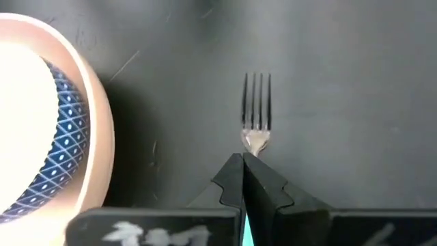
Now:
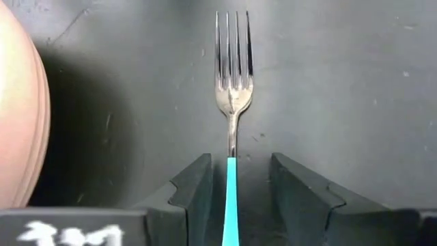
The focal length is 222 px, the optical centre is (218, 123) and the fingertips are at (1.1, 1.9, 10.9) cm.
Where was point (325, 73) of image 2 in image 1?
[329, 123]
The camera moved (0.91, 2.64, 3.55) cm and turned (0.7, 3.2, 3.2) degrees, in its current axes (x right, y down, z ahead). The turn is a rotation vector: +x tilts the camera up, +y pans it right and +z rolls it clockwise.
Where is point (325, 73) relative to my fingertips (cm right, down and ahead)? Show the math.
In image 1: (329, 123)
Lens distortion: small
With the camera's turn undone = (329, 123) rotated by (-0.7, -3.2, -3.2) degrees = (314, 120)
Disparity in y = 120 - 73 = 47 px
Pixels from centre = 120 - 123 = -3 px
Depth = (focal length * move down - pixels from centre * move ahead) / disparity = (222 * 2.64 - (-3) * 3.55) / 47 = (586.08 - (-10.65)) / 47 = 596.73 / 47 = 12.7 cm
Right of the camera = (x - centre x) * depth / focal length = (325 - 218) * 12.7 / 222 = 6.1 cm
Down from the camera = (y - centre y) * depth / focal length = (73 - 123) * 12.7 / 222 = -2.9 cm
From the fingertips = (right, down, depth) - fingertips = (6.1, -2.9, 12.7) - (1.1, 1.9, 10.9) = (5.0, -4.8, 1.8) cm
Would closing now pinch that exact spot? no
